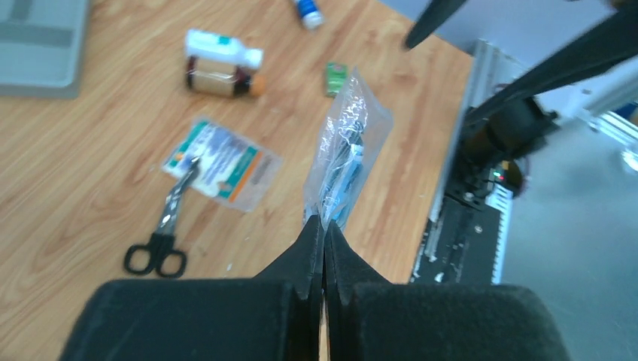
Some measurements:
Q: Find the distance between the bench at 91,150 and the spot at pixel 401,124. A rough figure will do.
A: 43cm
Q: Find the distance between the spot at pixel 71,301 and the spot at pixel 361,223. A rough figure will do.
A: 33cm
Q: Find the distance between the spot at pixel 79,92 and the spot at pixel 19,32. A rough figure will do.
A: 9cm
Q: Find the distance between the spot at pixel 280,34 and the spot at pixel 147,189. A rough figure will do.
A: 33cm
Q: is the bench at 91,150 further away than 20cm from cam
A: yes
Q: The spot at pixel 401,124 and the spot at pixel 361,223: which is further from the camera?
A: the spot at pixel 401,124
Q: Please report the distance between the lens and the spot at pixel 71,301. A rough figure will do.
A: 31cm
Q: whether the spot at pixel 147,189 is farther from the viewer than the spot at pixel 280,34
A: no
